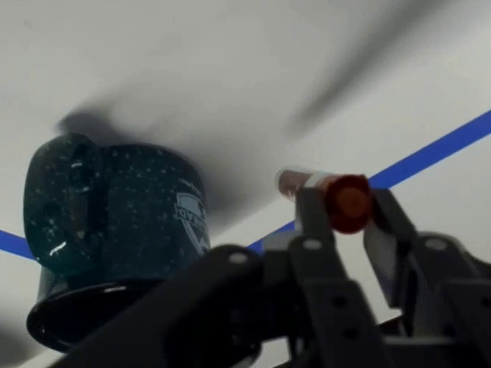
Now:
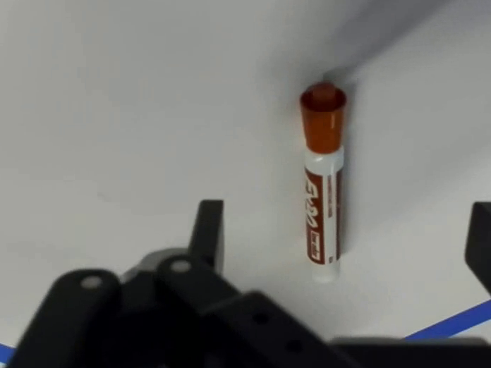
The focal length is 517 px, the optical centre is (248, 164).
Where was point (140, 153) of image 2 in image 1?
out of view
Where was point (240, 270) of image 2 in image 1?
[180, 118]
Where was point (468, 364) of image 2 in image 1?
on the gripper
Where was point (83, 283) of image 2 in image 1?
on the gripper
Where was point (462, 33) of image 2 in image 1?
out of view
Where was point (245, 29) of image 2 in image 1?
out of view
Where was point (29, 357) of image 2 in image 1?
on the gripper
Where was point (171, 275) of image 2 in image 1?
on the gripper
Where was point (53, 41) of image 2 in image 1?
out of view
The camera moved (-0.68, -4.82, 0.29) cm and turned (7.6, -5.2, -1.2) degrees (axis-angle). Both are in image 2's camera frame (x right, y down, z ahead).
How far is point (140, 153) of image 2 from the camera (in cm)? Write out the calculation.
Same point in image 1: out of view, so can't triangulate
Estimated depth ≈ 23.2 cm
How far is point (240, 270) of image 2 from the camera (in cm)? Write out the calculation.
Same point in image 1: (180, 118)
Lens distortion: small
Without the rotation = (180, 118) rotated by (-7.6, 5.2, 1.2) degrees = (228, 186)
Shift in y = 186 - 270 = -84 px
Pixels from centre = 186 - 164 = 22 px
Depth = (focal length * move down - pixels from centre * move ahead) / shift = (517 * (-4.82) - 22 * 0.29) / (-84) = (-2491.94 - 6.38) / (-84) = -2498.32 / (-84) = 29.7 cm
